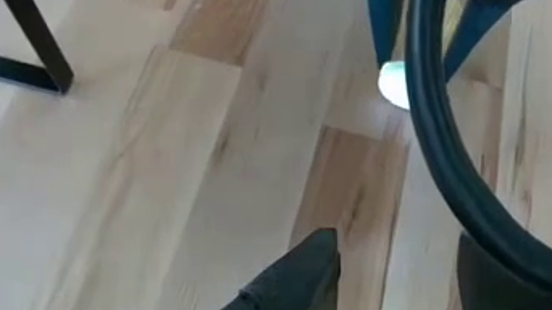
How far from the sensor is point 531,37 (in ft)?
0.907

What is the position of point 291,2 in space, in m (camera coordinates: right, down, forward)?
(0.009, -0.081, 0.281)

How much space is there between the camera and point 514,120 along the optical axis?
253mm

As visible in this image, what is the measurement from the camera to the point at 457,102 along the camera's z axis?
0.840ft

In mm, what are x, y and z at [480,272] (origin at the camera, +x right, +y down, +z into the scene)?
(36, 20, 87)

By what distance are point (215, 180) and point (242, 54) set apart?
0.224 ft

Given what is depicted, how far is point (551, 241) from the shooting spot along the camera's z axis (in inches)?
8.83

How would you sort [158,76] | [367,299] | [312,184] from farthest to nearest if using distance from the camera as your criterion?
[158,76] > [312,184] > [367,299]

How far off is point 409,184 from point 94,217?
13.5 centimetres

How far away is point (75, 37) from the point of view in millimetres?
266

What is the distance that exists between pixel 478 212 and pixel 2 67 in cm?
24.0

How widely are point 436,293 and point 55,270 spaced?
0.153 meters

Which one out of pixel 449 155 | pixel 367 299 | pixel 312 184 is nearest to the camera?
pixel 449 155

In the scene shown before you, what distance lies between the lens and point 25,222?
0.226m

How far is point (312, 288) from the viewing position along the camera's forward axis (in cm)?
7.7

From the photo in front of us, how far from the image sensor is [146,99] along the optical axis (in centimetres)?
25.2

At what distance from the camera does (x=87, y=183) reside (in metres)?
0.233

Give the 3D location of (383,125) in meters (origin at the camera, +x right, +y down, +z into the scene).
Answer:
(0.053, -0.014, 0.249)

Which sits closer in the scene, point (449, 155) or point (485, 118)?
point (449, 155)

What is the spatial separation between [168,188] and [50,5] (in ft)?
0.375

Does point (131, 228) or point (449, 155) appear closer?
point (449, 155)

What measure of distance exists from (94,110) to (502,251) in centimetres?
21.0

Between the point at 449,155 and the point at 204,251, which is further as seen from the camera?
the point at 204,251
